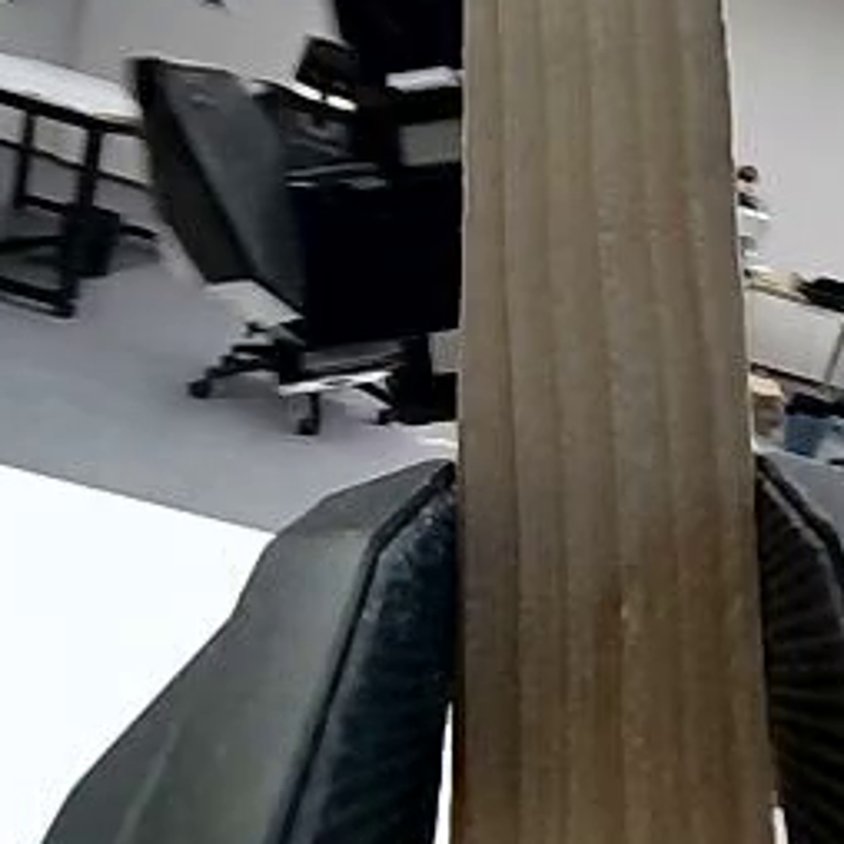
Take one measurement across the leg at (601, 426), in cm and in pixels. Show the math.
Actual size ≈ 2.8 cm
Edge pixels: (460, 426), (745, 426)
Size in pixels = 745 − 460 = 285 px
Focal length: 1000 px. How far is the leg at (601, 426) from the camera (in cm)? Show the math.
Distance = focal length × actual size / size in pixels = 1000 × 2.8 / 285 = 9.8 cm
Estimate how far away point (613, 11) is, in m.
0.109
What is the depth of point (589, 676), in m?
0.090
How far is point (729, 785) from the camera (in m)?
0.088
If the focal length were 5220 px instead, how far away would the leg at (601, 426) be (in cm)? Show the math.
Distance = focal length × actual size / size in pixels = 5220 × 2.8 / 285 = 51.3 cm
